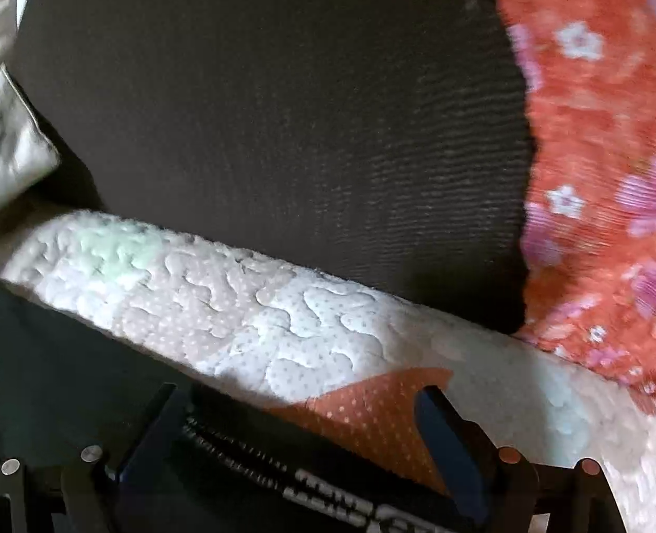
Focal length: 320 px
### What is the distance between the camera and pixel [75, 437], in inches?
3.3 in

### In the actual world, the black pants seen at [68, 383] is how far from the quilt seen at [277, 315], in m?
0.100 m

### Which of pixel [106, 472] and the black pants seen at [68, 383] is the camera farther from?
the black pants seen at [68, 383]

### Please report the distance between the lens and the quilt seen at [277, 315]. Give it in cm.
12.9 cm

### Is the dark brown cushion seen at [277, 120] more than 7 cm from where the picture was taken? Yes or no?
yes

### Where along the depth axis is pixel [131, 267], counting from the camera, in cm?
14.3 cm

